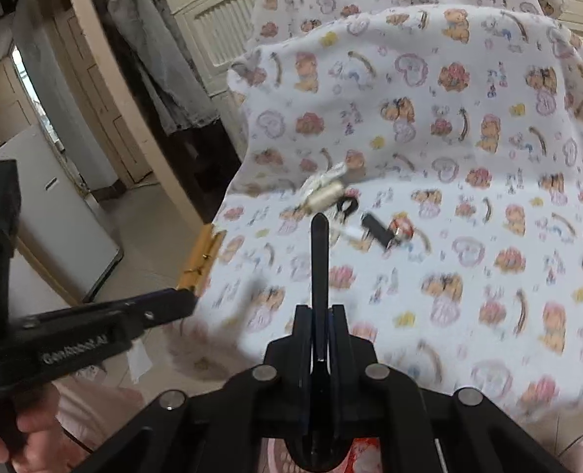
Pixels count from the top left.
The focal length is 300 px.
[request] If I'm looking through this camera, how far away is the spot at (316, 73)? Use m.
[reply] Roughly 0.288m.
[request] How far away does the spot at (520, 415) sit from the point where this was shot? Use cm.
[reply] Looks like 14.9cm.
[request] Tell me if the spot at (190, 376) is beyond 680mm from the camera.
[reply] no
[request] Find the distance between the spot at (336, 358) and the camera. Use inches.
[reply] Its depth is about 3.4in.
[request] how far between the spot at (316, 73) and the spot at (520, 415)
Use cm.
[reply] 37.3cm or so.
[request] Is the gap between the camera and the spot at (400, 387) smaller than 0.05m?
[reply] no
